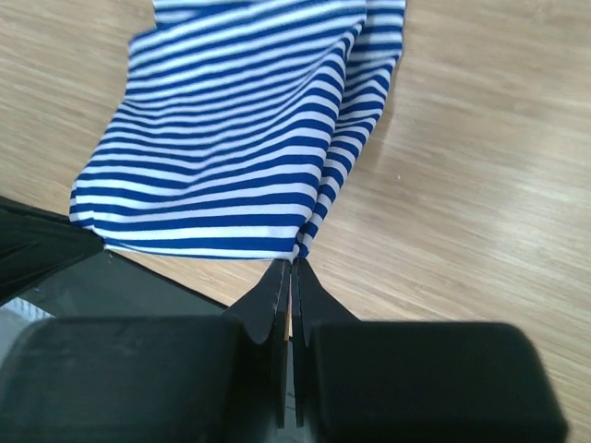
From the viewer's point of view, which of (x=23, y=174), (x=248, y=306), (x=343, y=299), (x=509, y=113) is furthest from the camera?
(x=23, y=174)

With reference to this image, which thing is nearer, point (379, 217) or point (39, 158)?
point (379, 217)

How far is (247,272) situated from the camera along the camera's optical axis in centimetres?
29.1

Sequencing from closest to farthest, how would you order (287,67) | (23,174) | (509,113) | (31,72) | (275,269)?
(275,269) < (509,113) < (287,67) < (31,72) < (23,174)

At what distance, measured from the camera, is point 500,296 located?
0.750 ft

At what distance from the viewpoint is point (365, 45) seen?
0.716ft

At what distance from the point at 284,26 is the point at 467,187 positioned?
0.501ft

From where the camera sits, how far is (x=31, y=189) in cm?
35.7

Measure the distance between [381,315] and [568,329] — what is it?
0.370ft

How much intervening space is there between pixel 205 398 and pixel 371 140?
0.728 feet

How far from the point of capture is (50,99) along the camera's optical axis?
32.1 cm

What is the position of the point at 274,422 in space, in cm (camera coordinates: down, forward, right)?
(4.5, 8.1, -0.5)

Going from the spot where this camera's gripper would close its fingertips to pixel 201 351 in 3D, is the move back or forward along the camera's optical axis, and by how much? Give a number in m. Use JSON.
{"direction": "back", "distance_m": 0.116}

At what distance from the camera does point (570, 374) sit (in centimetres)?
22.5

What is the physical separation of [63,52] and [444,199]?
0.329 m

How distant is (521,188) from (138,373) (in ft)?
0.767

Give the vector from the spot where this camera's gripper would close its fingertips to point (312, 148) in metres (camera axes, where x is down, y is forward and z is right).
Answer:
(-0.053, 0.023, 0.010)

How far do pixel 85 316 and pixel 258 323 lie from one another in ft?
1.174

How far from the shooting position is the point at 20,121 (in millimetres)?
340

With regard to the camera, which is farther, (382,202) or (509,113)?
(382,202)

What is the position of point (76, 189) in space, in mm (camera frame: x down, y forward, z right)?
(-18, 211, -130)

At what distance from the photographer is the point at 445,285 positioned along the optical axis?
0.785ft

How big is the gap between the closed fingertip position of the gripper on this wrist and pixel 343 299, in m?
0.130

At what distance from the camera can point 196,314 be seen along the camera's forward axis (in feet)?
1.036

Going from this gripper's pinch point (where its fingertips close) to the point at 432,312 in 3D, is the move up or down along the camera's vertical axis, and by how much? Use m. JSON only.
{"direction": "down", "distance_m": 0.044}

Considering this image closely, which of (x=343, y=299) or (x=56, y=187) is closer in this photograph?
(x=343, y=299)

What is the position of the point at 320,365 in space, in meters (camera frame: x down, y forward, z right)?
(0.013, 0.033, 0.002)
